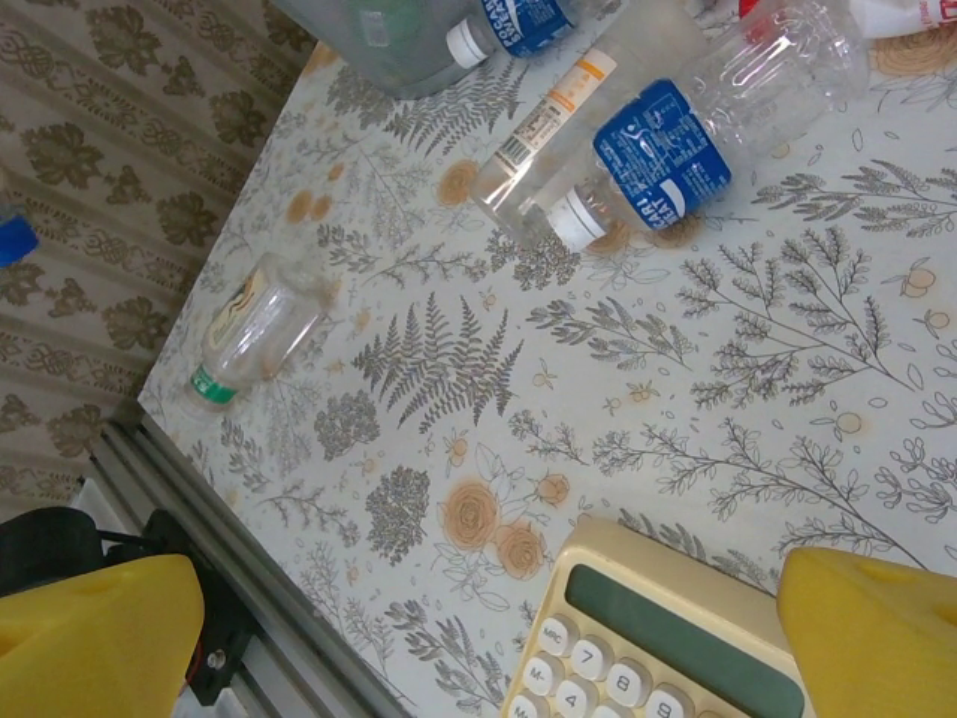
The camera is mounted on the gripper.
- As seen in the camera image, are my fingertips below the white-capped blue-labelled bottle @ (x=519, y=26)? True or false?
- True.
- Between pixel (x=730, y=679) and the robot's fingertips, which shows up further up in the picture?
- The robot's fingertips are further up in the picture.
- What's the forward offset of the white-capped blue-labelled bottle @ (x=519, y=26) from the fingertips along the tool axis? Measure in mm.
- Around 394 millimetres to go.
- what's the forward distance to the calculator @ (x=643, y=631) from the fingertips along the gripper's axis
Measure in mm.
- Looks like 106 millimetres.
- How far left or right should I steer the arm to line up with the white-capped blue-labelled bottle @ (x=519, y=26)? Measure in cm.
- Around 2.8 centimetres to the right.
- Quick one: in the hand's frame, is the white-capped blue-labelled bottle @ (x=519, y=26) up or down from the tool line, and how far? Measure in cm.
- Shift 11.1 centimetres up.
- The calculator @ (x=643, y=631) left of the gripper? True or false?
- False
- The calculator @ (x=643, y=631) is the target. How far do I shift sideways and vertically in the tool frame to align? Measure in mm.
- The gripper should go 69 millimetres to the right and 140 millimetres down.
